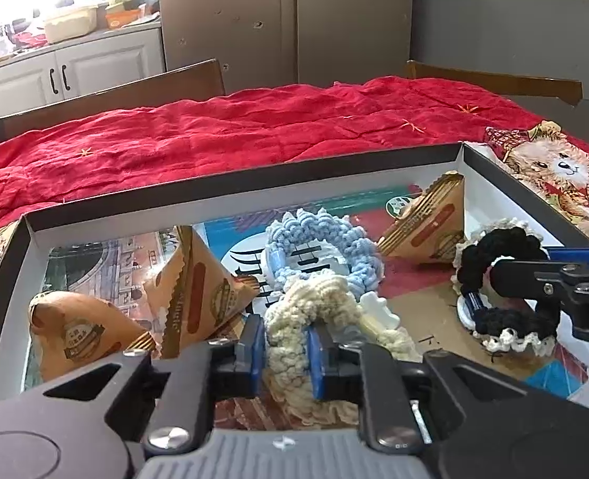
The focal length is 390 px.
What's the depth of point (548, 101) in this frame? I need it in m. Approximately 0.604 metres.
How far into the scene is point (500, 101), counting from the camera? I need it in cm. Approximately 48.5 centimetres.
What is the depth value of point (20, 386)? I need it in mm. Approximately 146 millimetres.
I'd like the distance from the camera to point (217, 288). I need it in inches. Approximately 6.7 inches.
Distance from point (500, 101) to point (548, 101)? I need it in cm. Approximately 23.6 centimetres.
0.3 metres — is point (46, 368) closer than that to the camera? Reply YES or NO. YES.
